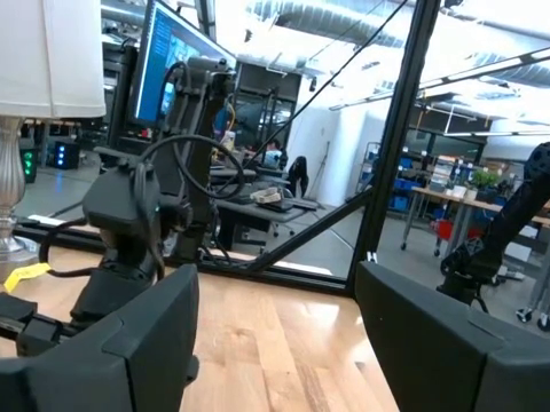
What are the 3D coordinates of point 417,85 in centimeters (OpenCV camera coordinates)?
(26.6, -22.7, 72.5)

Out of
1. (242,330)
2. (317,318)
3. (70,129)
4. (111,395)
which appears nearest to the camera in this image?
(111,395)

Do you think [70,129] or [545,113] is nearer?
[545,113]

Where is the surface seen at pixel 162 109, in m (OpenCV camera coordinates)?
(-0.426, -0.364, 1.366)

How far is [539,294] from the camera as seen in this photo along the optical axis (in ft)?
11.254

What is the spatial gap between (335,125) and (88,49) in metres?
4.606

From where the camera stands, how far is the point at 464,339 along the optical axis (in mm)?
65

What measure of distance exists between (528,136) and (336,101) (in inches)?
97.16

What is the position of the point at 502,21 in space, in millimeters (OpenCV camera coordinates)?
(2181, -1786, 3784)

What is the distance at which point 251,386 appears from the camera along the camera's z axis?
418 mm

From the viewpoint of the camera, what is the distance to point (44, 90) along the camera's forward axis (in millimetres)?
427

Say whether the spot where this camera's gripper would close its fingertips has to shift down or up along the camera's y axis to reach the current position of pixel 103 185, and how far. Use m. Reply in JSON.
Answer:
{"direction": "up", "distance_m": 0.038}

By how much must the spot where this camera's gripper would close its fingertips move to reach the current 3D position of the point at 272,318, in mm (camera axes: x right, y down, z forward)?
(-6, 163, 493)

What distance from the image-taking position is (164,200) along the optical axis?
38.2 centimetres

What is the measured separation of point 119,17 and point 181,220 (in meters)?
5.155

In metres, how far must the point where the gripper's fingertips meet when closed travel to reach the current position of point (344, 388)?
0.412

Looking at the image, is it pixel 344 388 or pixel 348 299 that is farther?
pixel 348 299

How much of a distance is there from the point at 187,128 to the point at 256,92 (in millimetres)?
4395

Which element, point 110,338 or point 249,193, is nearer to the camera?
point 110,338

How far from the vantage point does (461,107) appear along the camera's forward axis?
5.098m

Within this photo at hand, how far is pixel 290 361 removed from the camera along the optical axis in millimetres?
492

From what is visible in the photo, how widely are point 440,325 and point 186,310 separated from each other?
2.11 inches

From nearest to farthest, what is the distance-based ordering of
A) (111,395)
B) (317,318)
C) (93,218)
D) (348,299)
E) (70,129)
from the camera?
(111,395) → (93,218) → (317,318) → (348,299) → (70,129)

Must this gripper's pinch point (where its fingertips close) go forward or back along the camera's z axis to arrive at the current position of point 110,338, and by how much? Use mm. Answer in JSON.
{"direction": "back", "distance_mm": 49}

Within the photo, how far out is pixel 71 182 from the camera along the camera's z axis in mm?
4743

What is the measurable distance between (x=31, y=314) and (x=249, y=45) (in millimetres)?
5109

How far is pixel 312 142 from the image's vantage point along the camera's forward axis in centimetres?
496.3
